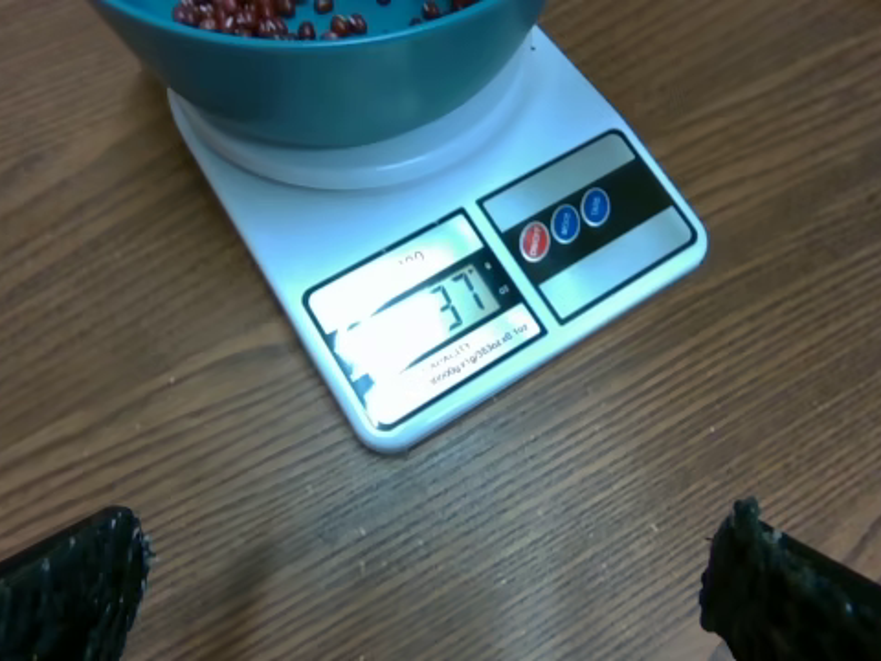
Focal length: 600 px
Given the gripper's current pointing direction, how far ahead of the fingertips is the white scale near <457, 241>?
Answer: 13.6 centimeters along the approach axis.
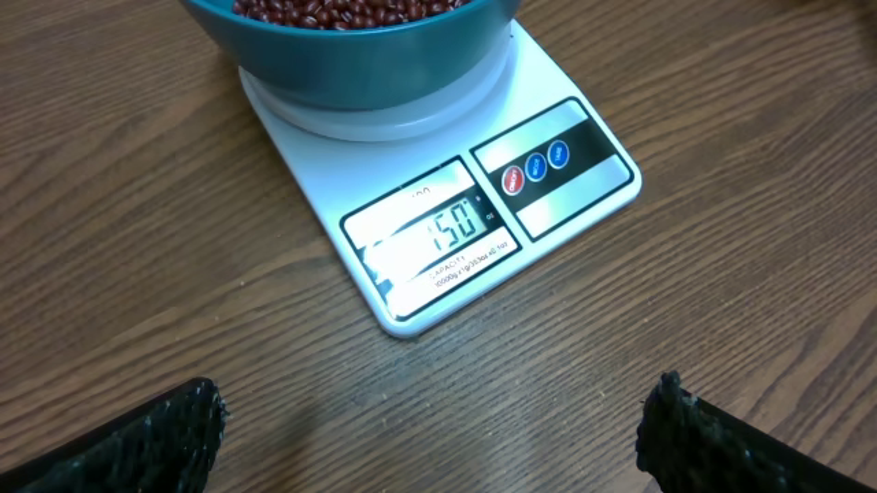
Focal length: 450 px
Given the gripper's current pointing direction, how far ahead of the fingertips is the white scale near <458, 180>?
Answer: 13.7 centimeters along the approach axis.
